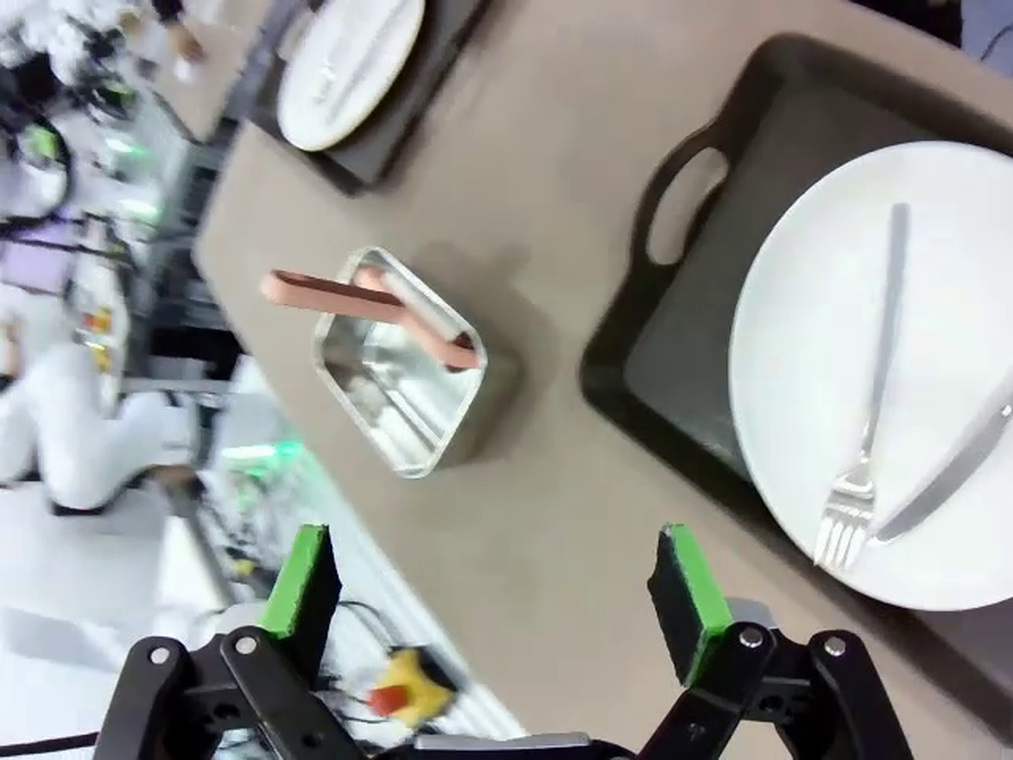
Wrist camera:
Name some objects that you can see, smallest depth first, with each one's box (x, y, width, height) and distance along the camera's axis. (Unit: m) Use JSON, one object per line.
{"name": "silver knife", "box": [875, 374, 138, 169], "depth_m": 0.240}
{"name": "silver fork", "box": [814, 203, 96, 367], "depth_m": 0.283}
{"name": "white plate", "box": [730, 142, 283, 468], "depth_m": 0.306}
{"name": "black tray", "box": [581, 35, 432, 708], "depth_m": 0.308}
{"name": "pink tongs", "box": [261, 269, 220, 100], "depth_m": 0.345}
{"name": "metal container", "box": [313, 249, 205, 229], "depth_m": 0.493}
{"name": "black tray", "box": [252, 0, 237, 195], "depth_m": 0.564}
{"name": "white plate", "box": [277, 0, 147, 152], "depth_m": 0.577}

